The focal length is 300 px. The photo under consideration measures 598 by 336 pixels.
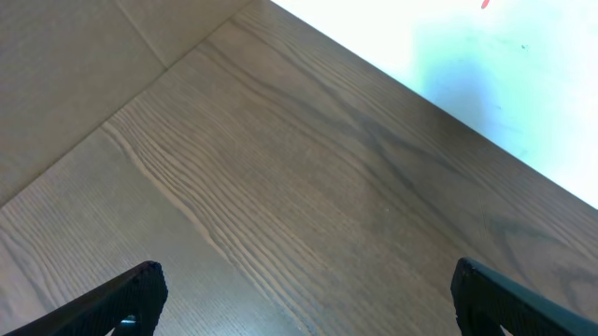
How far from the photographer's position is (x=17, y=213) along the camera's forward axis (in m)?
0.424

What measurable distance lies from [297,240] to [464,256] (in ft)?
0.679

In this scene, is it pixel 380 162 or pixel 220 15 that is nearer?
pixel 380 162

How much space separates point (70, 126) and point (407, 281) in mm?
509

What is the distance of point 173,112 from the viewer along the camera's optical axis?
1.540 ft

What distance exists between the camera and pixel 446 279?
0.362 m

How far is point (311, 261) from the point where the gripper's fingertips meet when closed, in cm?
29.5

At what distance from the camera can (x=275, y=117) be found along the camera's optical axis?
0.456m

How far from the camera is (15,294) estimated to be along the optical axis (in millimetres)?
384

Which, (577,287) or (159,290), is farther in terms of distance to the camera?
(577,287)

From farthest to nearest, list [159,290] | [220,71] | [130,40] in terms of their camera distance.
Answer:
[220,71] → [130,40] → [159,290]

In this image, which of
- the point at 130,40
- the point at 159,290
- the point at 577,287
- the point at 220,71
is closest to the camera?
the point at 159,290

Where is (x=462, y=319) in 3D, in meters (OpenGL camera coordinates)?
(0.048, -0.045, -0.089)

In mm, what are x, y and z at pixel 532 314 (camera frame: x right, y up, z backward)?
(48, -30, -63)

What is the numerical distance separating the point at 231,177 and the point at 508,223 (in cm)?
36.8

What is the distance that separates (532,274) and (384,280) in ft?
0.575

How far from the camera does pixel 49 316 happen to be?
61 mm

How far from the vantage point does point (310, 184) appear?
1.360 ft

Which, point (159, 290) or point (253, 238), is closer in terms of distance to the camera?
point (159, 290)

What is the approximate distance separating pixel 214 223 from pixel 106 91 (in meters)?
0.259

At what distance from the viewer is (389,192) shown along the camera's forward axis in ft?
1.325

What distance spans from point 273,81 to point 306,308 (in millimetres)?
330

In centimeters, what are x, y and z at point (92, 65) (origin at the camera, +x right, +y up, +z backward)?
(-28.4, 14.0, -40.8)

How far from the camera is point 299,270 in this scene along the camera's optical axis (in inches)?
14.79

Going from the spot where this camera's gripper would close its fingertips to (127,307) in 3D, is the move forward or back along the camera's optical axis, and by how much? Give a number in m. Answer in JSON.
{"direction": "back", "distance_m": 0.018}

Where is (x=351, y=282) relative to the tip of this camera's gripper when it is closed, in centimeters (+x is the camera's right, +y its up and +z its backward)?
(6.2, -10.4, -27.2)

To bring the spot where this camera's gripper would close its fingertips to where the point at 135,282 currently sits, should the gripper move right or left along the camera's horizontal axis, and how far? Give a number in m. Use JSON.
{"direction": "left", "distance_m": 0.043}
